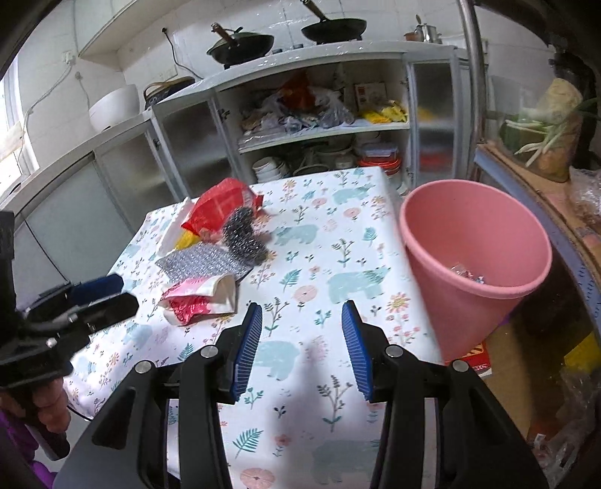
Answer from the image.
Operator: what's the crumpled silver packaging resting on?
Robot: It's resting on the table covered with an animal and leaf print cloth.
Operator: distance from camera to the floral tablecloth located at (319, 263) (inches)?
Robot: Roughly 10.1 inches.
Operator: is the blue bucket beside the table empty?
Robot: The bucket beside the table is pink, not blue, and it has a bit of something shiny inside.
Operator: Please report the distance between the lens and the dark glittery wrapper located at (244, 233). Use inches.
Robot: That's 10.8 inches.
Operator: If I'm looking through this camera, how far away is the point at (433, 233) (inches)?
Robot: Close to 13.3 inches.
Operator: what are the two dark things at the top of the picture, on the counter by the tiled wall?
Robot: Two pans with handles
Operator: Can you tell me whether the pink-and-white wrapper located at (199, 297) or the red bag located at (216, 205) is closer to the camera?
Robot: I'd say the pink-and-white wrapper.
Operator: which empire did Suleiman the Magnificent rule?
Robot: The Ottoman Empire
